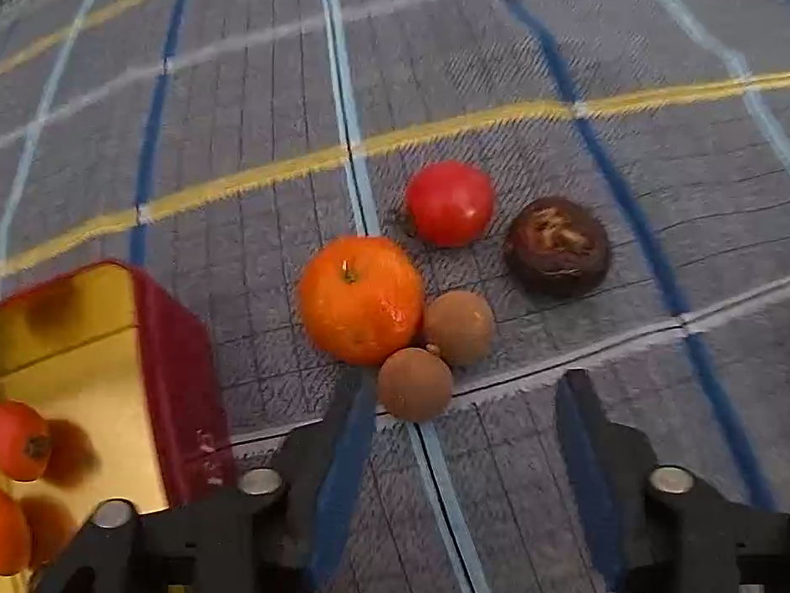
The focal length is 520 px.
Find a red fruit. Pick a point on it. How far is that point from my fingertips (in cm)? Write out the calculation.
Where the fingertips would meet: pixel (465, 386), depth ~ 13.1 cm
Red fruit: pixel (450, 202), depth ~ 17.8 cm
Ahead = object depth - fingertip depth = 17.8 - 13.1 = 4.7 cm
Right of the fingertips ~ -0.5 cm
Down from the fingertips ~ -5.2 cm
Straight-line distance = sqrt(ahead**2 + right**2 + down**2) = sqrt(4.7**2 + (-0.5)**2 + (-5.2)**2) = 7.0 cm
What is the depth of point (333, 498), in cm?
7.8
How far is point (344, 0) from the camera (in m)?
0.275
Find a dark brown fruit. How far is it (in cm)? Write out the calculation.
Pixel: (556, 246)
Edge pixels: (507, 229), (609, 269)
Apparent size = sqrt((609 - 507)**2 + (269 - 229)**2) = 110 px
Physical size ~ 3.8 cm
Distance from the camera = focal length * physical size / apparent size = 520 * 3.8 / 110 = 18.0 cm
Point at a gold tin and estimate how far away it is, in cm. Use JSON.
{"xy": [53, 319], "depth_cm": 14.7}
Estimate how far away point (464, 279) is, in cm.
18.9
